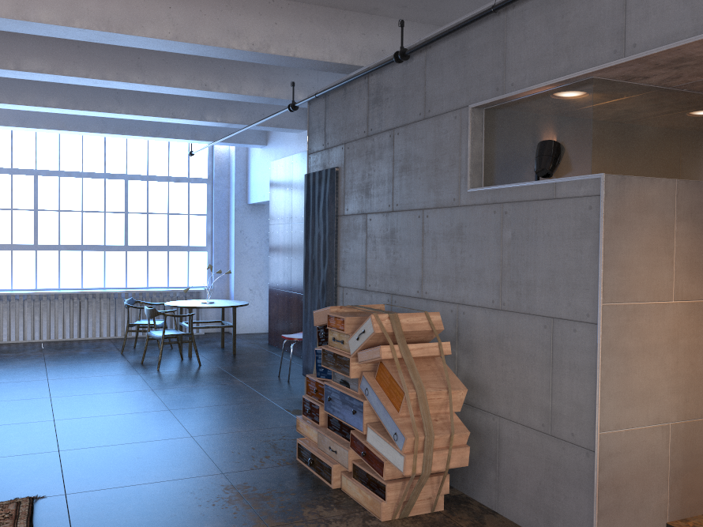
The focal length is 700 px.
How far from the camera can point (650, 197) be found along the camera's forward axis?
388 centimetres

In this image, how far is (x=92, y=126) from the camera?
1115cm

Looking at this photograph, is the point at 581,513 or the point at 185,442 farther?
the point at 185,442

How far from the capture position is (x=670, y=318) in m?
3.98

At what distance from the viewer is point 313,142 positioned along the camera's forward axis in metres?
7.53

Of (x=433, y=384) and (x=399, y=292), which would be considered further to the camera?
(x=399, y=292)

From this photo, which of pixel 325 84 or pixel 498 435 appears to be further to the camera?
pixel 325 84

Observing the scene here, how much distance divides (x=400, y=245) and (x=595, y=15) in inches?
98.0

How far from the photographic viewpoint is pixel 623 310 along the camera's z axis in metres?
3.82

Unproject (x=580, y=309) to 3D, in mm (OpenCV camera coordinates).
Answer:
(1278, 255, 3877)

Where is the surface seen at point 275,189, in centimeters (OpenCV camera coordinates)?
(-129, -126, 1185)

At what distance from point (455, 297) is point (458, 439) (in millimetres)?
1080

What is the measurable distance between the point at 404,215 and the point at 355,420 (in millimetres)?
1772

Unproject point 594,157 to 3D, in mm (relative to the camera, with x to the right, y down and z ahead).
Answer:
(1381, -602, 3961)

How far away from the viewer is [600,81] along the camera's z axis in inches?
156

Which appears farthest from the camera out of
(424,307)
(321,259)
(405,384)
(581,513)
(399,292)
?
(321,259)

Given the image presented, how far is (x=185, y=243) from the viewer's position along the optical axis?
13.5 meters

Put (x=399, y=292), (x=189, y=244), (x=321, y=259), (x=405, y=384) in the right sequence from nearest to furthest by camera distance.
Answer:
(x=405, y=384) < (x=399, y=292) < (x=321, y=259) < (x=189, y=244)

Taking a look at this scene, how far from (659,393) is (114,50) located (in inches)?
250

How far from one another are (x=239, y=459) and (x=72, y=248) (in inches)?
328

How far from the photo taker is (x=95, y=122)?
11.2 meters

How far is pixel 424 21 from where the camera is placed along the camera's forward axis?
273 inches

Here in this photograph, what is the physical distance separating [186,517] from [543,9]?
3835 millimetres
